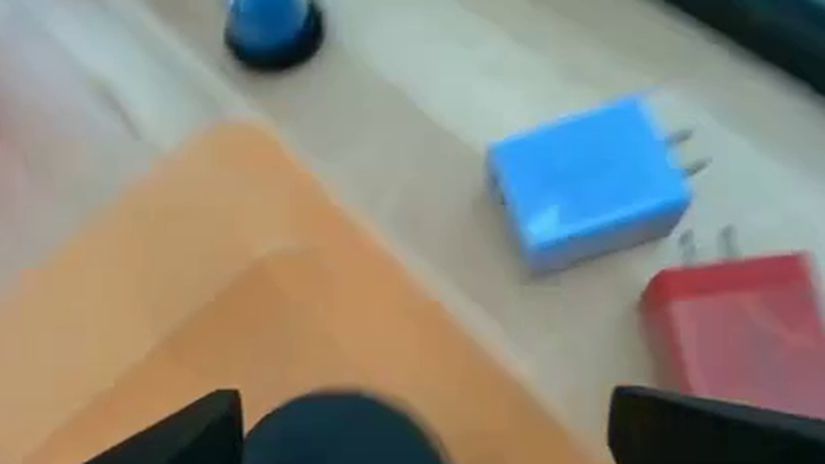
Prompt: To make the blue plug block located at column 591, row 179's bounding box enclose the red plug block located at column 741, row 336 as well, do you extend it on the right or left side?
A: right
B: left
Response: A

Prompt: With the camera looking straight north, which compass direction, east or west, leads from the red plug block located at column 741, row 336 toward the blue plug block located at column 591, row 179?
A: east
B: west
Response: B

